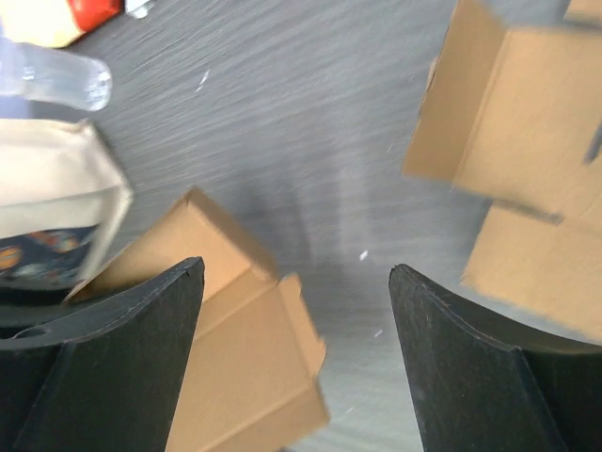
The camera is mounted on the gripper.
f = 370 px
Query: The box at <509, 129> sideways from the fingers: how far, in mm? Positive means left.
Result: -128
Query: How far in the gripper's pointing direction does the box at <509, 129> lie beyond the fingertips, in mm?
Result: 106
